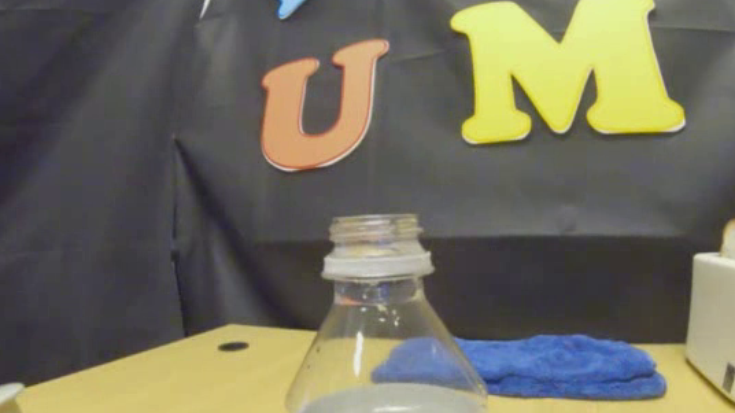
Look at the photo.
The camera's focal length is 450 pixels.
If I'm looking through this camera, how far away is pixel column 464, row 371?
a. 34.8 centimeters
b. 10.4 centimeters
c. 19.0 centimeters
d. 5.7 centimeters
b
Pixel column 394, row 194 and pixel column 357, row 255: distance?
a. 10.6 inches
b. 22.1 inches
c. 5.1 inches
b
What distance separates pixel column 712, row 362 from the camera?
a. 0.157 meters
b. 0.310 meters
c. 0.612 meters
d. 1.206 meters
b
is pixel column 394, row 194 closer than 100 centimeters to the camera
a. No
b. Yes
b
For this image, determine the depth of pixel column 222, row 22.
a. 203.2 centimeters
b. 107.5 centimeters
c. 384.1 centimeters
b
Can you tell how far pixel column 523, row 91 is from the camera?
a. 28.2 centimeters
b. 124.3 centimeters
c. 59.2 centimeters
c
